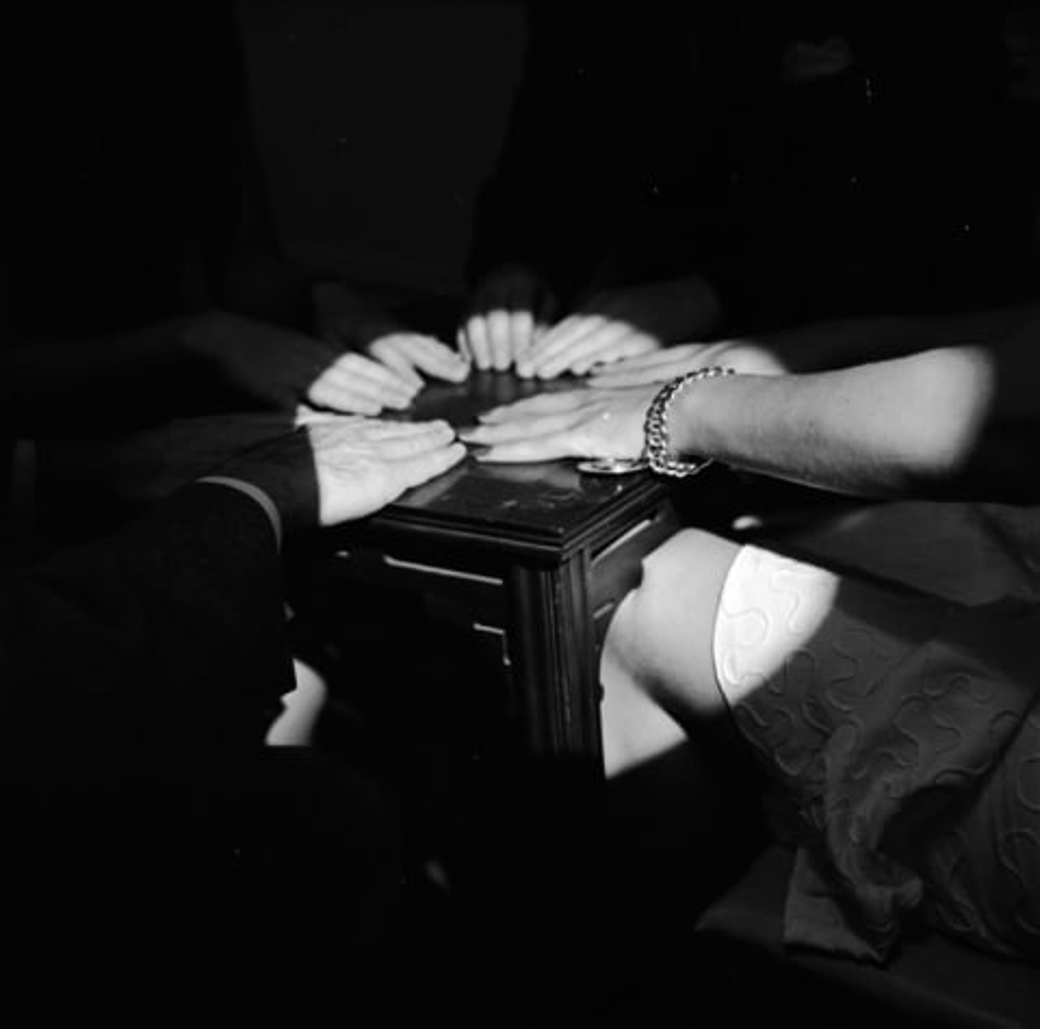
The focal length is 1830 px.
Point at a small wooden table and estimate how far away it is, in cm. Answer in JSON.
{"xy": [516, 564], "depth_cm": 116.0}
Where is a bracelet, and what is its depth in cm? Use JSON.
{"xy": [659, 427], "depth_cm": 124.1}
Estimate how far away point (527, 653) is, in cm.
118.1
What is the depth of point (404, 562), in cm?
122.9
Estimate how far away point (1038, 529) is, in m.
1.23
